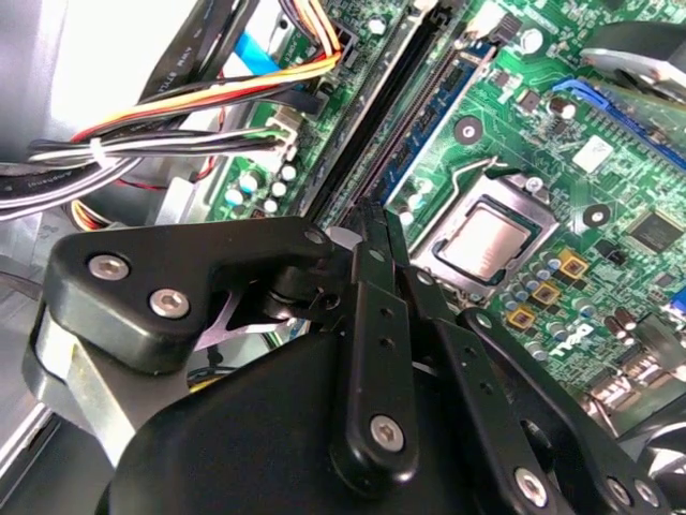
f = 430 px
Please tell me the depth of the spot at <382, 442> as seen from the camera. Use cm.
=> approx. 6.4 centimeters
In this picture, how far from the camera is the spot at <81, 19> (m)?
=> approx. 0.176 meters
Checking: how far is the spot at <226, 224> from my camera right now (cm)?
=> approx. 10.4 centimeters
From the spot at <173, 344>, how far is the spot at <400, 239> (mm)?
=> approx. 96 millimeters
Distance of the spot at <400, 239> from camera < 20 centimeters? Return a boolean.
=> true
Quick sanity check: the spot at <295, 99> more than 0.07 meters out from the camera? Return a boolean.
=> true
